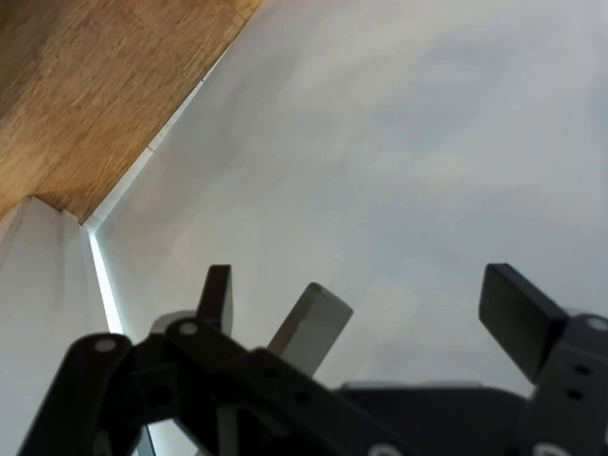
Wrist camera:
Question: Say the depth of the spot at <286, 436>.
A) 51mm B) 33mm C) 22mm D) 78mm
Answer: D

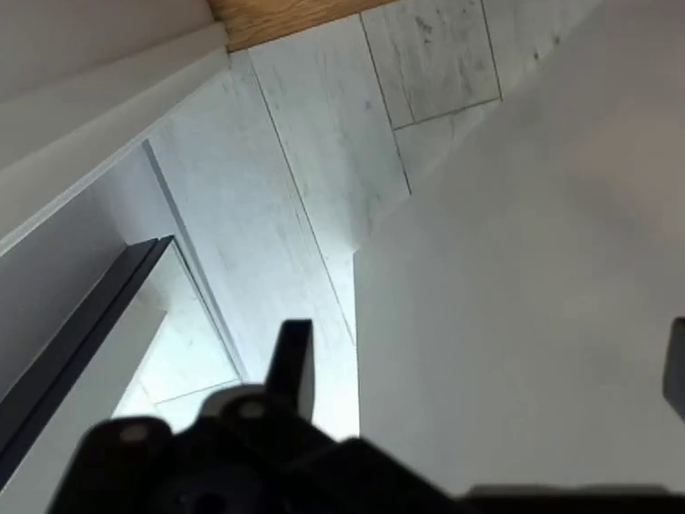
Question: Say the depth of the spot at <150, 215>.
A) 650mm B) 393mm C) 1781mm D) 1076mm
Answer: D

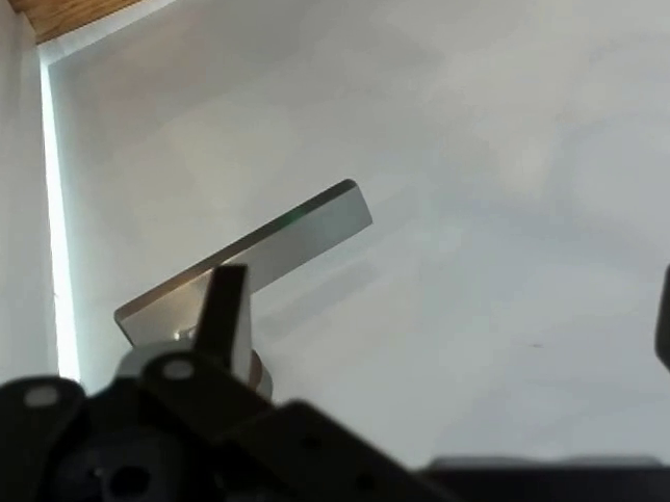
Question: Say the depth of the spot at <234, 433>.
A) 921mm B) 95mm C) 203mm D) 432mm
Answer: B

